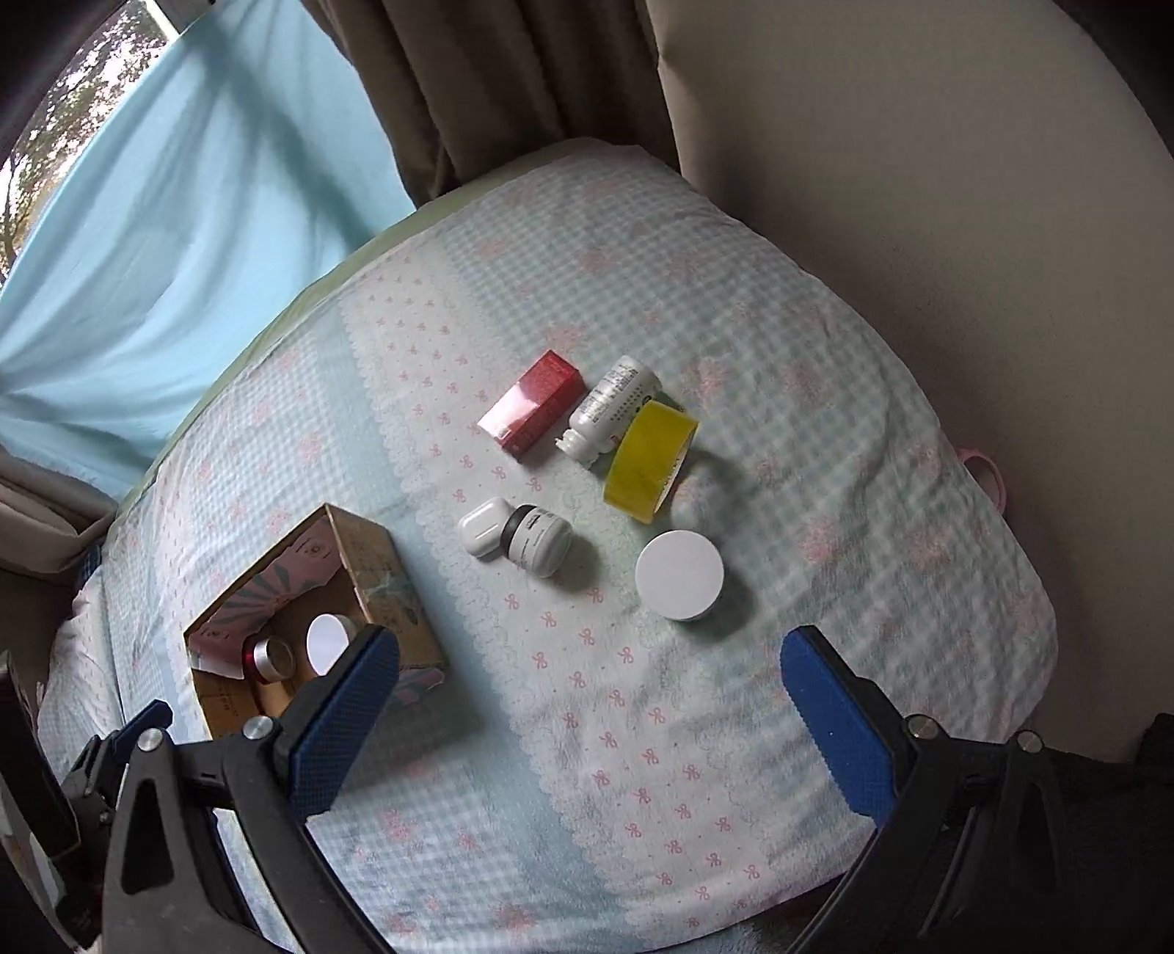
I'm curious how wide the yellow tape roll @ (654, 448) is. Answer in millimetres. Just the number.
47

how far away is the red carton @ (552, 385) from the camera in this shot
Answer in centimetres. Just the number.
41.3

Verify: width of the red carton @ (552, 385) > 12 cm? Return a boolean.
False

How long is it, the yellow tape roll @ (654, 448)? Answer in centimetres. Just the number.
8.8

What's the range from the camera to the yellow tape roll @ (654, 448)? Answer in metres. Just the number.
0.327

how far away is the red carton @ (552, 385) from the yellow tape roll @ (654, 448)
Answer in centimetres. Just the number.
13.8

